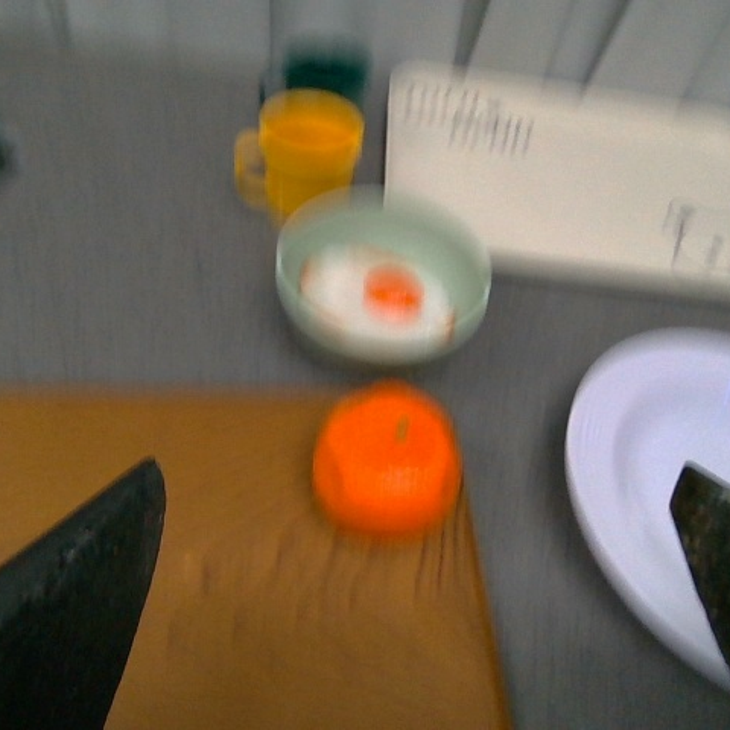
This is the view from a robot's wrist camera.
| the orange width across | 7 centimetres |
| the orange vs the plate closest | the orange |
